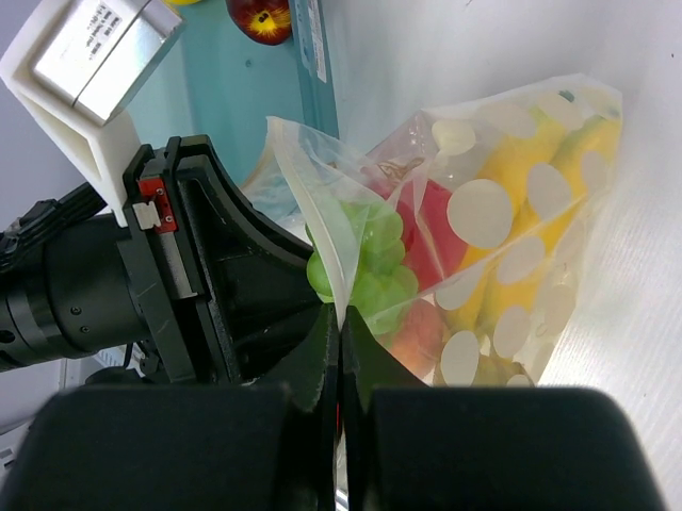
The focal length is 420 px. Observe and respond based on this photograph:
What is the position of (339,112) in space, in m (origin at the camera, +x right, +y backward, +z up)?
(-0.006, -0.399, 0.142)

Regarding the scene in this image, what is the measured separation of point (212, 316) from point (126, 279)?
0.035m

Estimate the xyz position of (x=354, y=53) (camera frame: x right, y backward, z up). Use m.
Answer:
(0.008, -0.384, 0.191)

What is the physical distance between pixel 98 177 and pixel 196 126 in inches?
15.29

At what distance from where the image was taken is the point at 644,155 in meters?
0.287

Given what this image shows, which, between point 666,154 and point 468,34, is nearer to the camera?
point 666,154

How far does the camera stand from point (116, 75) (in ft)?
0.418

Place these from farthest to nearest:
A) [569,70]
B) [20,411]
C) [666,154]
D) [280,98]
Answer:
1. [20,411]
2. [280,98]
3. [569,70]
4. [666,154]

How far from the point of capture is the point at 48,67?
0.122 m

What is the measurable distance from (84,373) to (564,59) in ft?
2.581

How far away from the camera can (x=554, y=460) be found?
0.030 meters

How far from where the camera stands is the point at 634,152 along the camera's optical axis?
0.289m

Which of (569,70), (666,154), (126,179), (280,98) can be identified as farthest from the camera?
(280,98)

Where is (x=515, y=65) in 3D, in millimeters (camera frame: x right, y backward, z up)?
(131, -320, 151)

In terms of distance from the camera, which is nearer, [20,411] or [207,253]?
[207,253]

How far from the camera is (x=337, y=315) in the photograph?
13.1 cm

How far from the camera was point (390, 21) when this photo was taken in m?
0.364

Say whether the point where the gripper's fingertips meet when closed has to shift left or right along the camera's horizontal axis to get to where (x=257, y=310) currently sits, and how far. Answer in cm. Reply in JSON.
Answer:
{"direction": "left", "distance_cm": 3.6}

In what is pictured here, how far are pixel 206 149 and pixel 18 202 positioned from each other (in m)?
0.564

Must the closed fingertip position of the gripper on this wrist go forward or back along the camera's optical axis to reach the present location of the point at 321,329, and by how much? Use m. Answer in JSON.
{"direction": "back", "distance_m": 0.034}

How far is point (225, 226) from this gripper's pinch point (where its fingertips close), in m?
0.056

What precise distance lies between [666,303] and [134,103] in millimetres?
604

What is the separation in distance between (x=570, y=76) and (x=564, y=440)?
0.337 meters

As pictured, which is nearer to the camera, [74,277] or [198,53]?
[74,277]

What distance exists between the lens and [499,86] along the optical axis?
32.7 centimetres

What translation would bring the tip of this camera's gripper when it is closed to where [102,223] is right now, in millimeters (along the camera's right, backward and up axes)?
(-94, -14, 34)

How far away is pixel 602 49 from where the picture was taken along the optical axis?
0.955 feet
